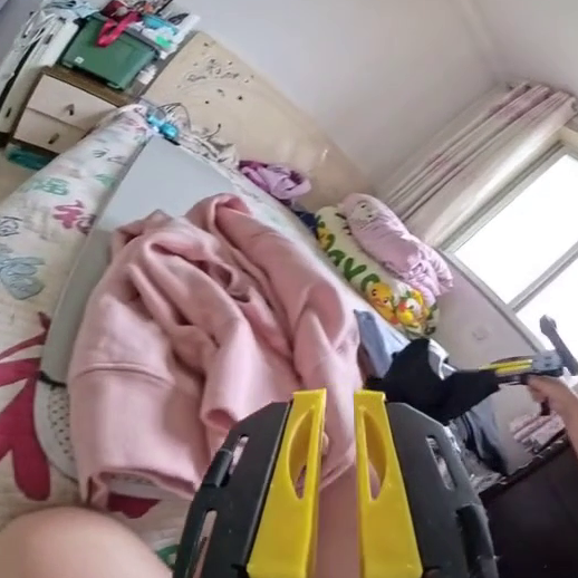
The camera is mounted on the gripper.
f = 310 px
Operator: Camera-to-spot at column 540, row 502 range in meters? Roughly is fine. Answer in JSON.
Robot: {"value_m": 0.6}
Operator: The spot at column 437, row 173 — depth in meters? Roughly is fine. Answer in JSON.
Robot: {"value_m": 2.2}
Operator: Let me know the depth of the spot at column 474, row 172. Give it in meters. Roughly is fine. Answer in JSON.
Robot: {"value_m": 2.0}
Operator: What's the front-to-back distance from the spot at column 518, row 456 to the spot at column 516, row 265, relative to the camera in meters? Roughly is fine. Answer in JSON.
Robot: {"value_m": 0.8}
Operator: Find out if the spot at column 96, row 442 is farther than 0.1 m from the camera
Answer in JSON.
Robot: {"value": true}
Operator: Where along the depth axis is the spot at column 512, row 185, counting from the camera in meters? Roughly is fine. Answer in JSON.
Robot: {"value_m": 2.0}
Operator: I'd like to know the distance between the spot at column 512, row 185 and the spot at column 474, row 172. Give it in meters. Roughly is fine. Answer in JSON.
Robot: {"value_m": 0.4}
